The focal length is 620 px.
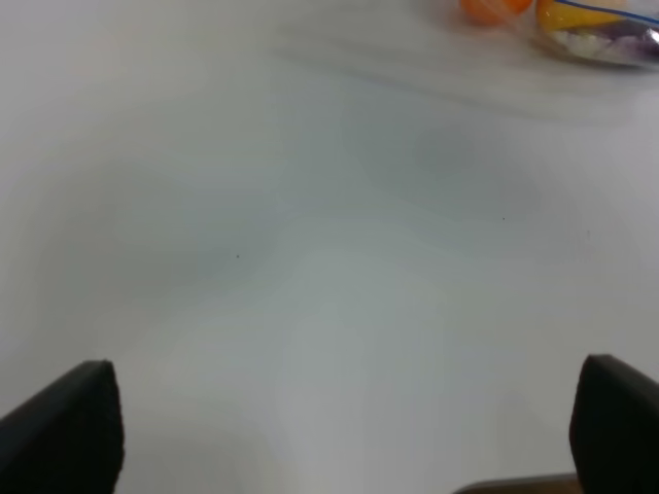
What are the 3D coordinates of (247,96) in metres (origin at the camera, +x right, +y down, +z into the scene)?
(-0.072, -0.128, 0.518)

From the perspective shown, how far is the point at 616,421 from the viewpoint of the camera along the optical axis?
0.107 m

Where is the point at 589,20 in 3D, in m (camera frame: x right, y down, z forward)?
(0.212, -0.193, 0.526)

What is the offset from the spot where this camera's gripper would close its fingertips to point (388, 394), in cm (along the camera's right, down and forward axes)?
(2.8, 5.5, 24.9)

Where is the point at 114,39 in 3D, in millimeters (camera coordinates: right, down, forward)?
(-192, -184, 549)

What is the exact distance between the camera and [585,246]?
1.469 feet

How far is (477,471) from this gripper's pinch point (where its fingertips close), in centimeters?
25.5

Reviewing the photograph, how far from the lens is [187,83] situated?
20.54 inches

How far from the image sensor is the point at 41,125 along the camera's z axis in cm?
48.4

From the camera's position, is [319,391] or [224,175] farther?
[224,175]

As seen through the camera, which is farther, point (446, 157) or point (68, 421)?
point (446, 157)

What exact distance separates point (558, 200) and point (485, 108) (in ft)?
0.351

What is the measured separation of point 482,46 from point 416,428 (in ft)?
1.216

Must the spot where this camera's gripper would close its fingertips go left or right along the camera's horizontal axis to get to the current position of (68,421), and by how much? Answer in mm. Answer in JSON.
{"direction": "left", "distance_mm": 46}

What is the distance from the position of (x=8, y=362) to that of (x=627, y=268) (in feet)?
1.327

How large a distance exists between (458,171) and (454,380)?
0.577 feet

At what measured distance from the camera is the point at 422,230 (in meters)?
0.448

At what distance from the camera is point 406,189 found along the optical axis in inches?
18.49

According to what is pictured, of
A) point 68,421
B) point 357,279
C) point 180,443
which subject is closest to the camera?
point 68,421

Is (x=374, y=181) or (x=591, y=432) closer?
(x=591, y=432)

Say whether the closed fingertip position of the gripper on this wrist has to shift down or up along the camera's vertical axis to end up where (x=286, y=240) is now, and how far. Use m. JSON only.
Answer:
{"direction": "up", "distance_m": 0.038}

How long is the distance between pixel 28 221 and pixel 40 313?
0.076 meters

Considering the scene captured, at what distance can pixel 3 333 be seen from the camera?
380 mm

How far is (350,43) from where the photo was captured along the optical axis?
0.567m

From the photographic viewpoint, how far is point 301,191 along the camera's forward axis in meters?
0.462

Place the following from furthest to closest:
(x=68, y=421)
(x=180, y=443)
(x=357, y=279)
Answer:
(x=357, y=279), (x=180, y=443), (x=68, y=421)

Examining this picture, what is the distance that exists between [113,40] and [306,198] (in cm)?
24.1
